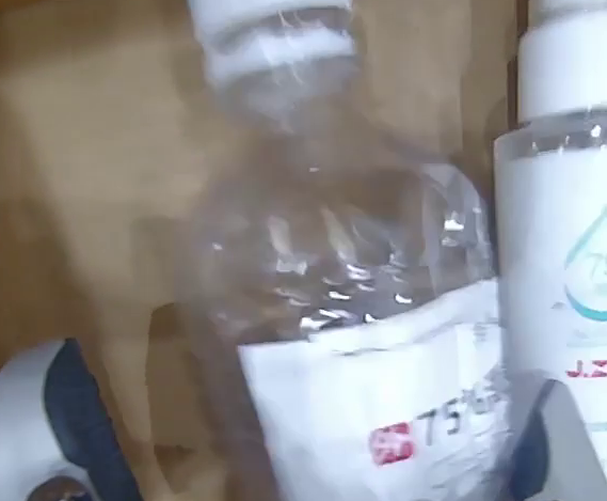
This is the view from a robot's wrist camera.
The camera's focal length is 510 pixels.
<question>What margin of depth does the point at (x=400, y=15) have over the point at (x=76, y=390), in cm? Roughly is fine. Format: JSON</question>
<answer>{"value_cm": 5}</answer>
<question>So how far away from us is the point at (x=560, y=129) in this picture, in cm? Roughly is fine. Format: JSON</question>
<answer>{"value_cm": 13}</answer>
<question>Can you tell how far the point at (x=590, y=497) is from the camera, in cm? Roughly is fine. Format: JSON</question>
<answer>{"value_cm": 8}</answer>
